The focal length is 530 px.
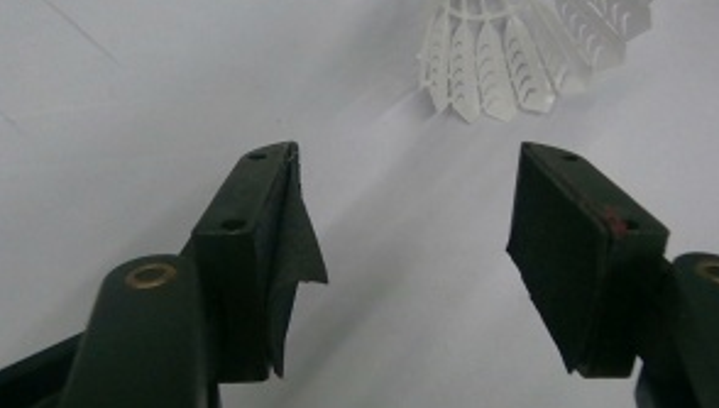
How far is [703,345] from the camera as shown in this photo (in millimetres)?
60

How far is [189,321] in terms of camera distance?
2.61 inches

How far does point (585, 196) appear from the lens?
0.085 m

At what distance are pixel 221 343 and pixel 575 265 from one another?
0.058 metres

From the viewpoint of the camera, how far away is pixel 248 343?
8.3 cm

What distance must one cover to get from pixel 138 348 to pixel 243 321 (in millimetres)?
22

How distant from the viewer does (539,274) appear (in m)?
0.102

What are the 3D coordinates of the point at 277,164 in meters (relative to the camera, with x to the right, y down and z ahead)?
(-0.015, -0.007, 0.102)

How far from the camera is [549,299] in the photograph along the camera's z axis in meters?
0.097

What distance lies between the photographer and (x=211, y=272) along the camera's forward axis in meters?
0.079

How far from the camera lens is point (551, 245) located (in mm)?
95

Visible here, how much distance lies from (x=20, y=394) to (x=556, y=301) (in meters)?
0.083

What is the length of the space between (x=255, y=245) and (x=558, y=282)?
5.3cm

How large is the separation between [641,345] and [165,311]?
6.9cm

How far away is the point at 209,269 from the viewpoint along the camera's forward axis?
0.258 feet

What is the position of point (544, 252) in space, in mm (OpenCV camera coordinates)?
(35, 9, 98)

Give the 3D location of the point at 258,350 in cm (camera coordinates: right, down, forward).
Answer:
(-1.6, 2.3, 8.4)

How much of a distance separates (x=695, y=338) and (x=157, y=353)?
6.4 centimetres
